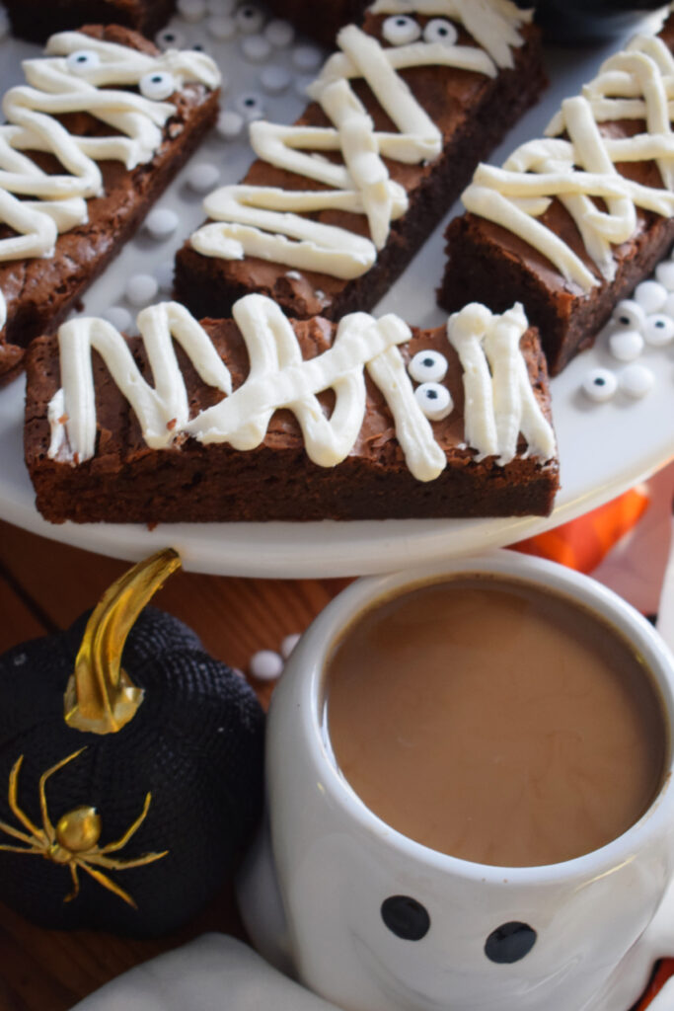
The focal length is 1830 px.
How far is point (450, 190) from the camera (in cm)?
45.9
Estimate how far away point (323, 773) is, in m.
0.347
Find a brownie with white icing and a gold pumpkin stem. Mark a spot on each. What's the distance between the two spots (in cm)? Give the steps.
Brownie with white icing: at (288, 420), depth ≈ 38.1 cm
Gold pumpkin stem: at (104, 649), depth ≈ 36.0 cm
Gap across the image ≈ 5.8 cm
Depth gap = 38.1 - 36.0 = 2.1 cm
Distance = sqrt(gap across the image^2 + depth gap^2) = sqrt(5.8^2 + 2.1^2) = 6.2 cm
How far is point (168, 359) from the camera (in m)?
0.384
